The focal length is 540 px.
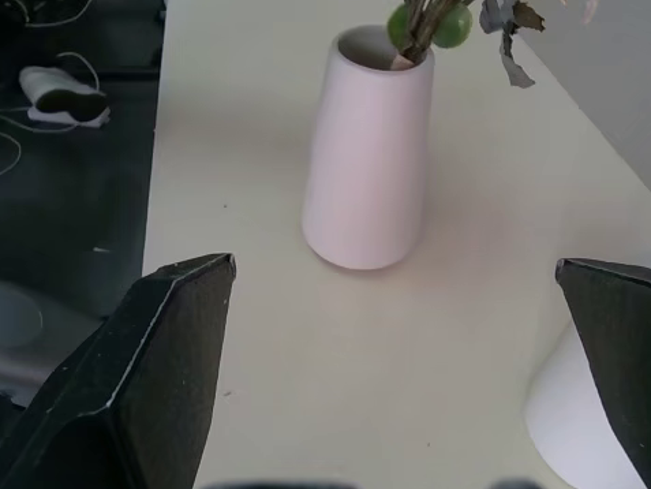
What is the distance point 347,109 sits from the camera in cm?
28.7

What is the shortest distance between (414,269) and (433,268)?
0.046 feet

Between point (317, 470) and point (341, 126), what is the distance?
17.9 cm

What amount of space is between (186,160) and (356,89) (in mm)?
194

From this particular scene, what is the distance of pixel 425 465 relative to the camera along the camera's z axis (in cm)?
27.8

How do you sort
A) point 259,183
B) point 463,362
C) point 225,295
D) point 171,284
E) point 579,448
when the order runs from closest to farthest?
1. point 171,284
2. point 225,295
3. point 579,448
4. point 463,362
5. point 259,183

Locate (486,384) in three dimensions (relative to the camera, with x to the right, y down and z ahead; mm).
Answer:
(94, 81, 313)

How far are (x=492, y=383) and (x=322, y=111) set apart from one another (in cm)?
18.6

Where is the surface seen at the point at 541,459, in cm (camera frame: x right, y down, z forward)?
(11.5, 11.4, 28.5)

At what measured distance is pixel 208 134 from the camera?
1.473 ft

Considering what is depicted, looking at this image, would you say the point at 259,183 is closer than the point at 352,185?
No

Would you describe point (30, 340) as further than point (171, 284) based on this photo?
Yes

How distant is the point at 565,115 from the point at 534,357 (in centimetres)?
29.5

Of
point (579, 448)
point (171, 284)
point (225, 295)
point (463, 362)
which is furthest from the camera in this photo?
point (463, 362)

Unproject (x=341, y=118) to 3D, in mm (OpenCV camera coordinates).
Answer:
(9, -69, 292)

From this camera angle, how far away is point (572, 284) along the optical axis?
0.099 metres

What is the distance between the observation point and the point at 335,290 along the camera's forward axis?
1.148 ft

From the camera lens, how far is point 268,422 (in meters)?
0.287

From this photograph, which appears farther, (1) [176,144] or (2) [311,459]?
(1) [176,144]

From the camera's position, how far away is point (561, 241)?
1.308 feet

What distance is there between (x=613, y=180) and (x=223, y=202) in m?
0.332

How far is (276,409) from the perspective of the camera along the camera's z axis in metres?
0.292

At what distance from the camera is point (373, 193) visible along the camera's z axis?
314mm
